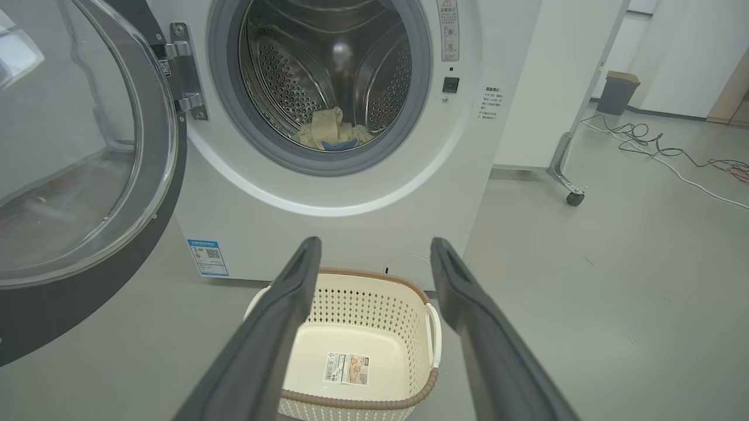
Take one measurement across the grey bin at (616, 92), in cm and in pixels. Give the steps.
Actual size ≈ 25.2 cm
Opposite edges: (604, 89), (631, 97)
Size in the image = sqrt((631 - 604)^2 + (97 - 89)^2) = 28 px
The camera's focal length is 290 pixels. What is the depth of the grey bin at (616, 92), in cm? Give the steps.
Depth = focal length * actual size / size in the image = 290 * 25.2 / 28 = 261.0 cm
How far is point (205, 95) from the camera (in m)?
0.438
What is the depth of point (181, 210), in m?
0.546
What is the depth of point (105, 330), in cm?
55.2
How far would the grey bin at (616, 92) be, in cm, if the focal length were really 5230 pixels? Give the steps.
Depth = focal length * actual size / size in the image = 5230 * 25.2 / 28 = 4707.0 cm
